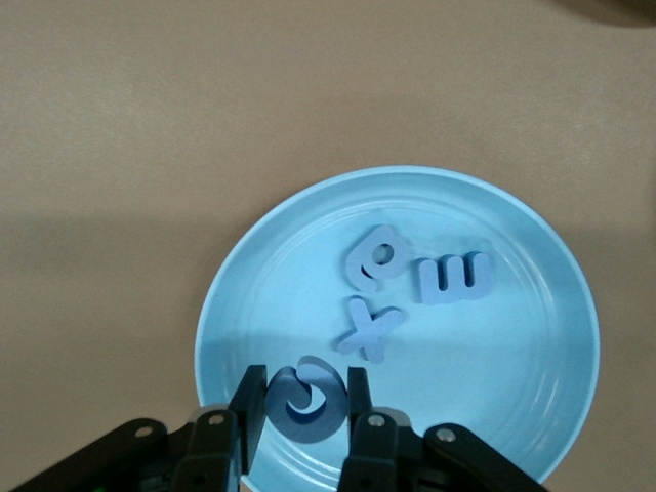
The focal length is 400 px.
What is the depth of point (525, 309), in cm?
20.7
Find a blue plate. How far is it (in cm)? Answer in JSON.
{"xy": [502, 364], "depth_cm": 21.5}
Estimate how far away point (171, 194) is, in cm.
20.3
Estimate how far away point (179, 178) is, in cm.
20.2
